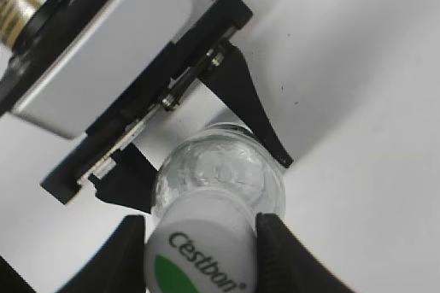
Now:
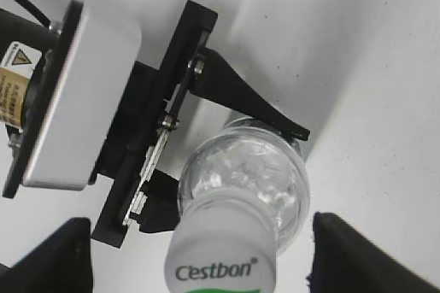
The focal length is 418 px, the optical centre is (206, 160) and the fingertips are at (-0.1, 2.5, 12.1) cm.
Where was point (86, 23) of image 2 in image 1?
out of view
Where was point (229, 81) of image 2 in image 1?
[242, 85]
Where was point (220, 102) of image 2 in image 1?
[226, 102]
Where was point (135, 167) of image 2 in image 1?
[115, 133]
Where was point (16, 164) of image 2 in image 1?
[12, 89]
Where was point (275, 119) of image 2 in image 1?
[268, 137]
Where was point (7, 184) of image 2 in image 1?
out of view
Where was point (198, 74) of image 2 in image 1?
[214, 66]
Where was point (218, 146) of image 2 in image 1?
[211, 143]
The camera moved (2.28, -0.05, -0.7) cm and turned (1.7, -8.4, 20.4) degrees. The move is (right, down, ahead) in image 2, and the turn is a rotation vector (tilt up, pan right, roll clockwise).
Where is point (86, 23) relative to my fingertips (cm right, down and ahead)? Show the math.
In image 1: out of view, so can't triangulate
Estimated depth ≈ 14.3 cm
Right of the camera = (x - centre x) × depth / focal length = (86 - 206) × 14.3 / 418 = -4.1 cm
Down from the camera = (y - centre y) × depth / focal length = (23 - 160) × 14.3 / 418 = -4.7 cm
From the fingertips = (right, down, depth) - fingertips = (-4.1, -4.7, 14.3) - (-0.1, 2.5, 12.1) = (-4.0, -7.2, 2.2) cm
Between the fingers? no
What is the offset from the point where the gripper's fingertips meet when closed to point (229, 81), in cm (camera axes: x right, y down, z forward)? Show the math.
In image 1: (242, 85)
Lens distortion: small
Corrected for the turn = (242, 85) rotated by (-1.7, 8.4, -20.4) degrees = (276, 77)
Parallax in x = 276 - 229 = 47 px
Pixels from centre = 276 - 206 = 70 px
Depth = (focal length × move right - pixels from centre × move ahead) / parallax = (418 × 2.28 - 70 × (-0.7)) / 47 = (953.04 - (-49)) / 47 = 1002.04 / 47 = 21.3 cm
Right of the camera = (x - centre x) × depth / focal length = (229 - 206) × 21.3 / 418 = 1.2 cm
Down from the camera = (y - centre y) × depth / focal length = (81 - 160) × 21.3 / 418 = -4.0 cm
From the fingertips = (right, down, depth) - fingertips = (1.2, -4.0, 21.3) - (-0.1, 2.5, 12.1) = (1.3, -6.5, 9.2) cm
Between the fingers? no
